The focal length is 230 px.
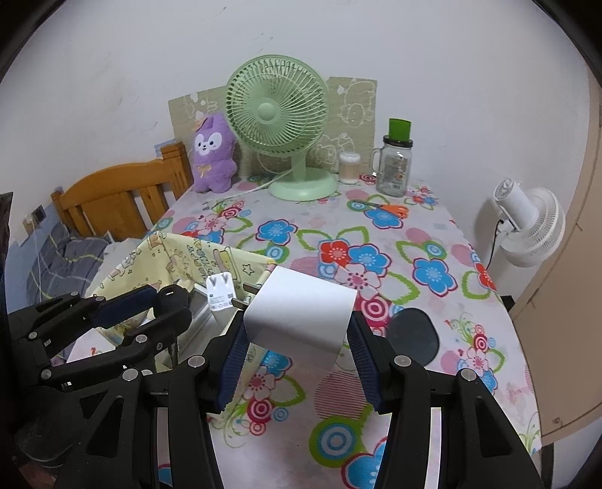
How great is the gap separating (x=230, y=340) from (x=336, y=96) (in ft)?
2.027

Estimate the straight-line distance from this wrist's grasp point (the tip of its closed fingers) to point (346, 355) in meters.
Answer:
0.146

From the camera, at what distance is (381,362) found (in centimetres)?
7.5

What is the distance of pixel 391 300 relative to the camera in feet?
0.968

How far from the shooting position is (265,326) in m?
0.098

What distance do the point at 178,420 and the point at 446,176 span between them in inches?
31.32

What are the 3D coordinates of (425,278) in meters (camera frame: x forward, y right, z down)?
(0.319, 0.195, 0.031)

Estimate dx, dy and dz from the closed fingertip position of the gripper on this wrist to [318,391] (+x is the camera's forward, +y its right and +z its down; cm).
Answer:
(8.4, 1.9, 10.3)

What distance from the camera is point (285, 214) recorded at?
1.555ft

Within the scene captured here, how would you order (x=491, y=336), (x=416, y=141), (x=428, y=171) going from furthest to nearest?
(x=428, y=171), (x=416, y=141), (x=491, y=336)

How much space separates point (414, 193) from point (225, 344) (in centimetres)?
58.4

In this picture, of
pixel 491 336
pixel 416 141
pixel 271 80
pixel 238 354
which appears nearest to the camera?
pixel 238 354

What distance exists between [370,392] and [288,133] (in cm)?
41.7

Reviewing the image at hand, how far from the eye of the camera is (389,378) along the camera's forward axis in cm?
6.9

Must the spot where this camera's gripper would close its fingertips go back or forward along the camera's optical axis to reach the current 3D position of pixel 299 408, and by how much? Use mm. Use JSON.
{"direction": "forward", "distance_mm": 71}

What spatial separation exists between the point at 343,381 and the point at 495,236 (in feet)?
2.224

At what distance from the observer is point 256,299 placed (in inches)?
4.14

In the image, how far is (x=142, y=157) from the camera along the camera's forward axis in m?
0.615

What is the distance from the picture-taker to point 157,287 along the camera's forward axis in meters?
0.290

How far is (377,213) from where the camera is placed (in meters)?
0.460

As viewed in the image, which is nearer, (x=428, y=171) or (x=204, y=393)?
(x=204, y=393)

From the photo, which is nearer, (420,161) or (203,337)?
(203,337)

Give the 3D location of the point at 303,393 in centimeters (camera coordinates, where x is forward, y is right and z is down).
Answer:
(21.3, 0.5, 14.2)

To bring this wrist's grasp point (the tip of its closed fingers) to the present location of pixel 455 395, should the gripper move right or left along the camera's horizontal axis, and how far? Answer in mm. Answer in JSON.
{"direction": "right", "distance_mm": 53}

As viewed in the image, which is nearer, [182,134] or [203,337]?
[203,337]

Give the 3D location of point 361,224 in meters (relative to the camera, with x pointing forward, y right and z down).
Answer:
(0.431, 0.120, -0.064)

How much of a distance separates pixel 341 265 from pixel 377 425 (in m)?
0.233
